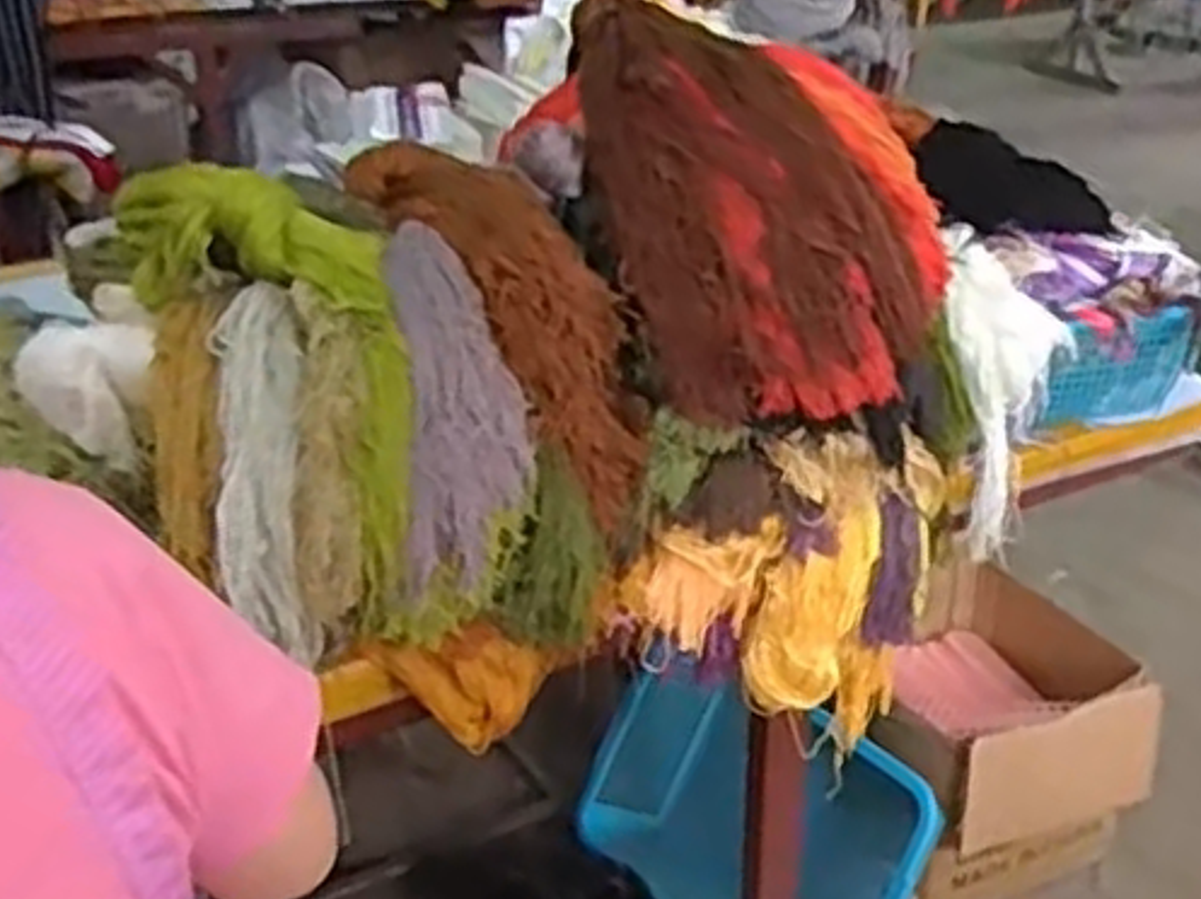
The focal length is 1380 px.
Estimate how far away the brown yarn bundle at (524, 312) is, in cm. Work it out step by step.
Edges: (361, 153), (632, 520)
True size ≈ 32.0 cm
Size in pixels = √((632 - 361)² + (520 - 153)²) = 456 px
Depth = focal length · true size / size in pixels = 1380 · 32.0 / 456 = 96.8 cm
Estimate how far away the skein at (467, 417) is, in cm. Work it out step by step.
Edges: (434, 230), (465, 616)
True size ≈ 24.9 cm
Size in pixels = √((465 - 434)² + (616 - 230)²) = 387 px
Depth = focal length · true size / size in pixels = 1380 · 24.9 / 387 = 88.8 cm
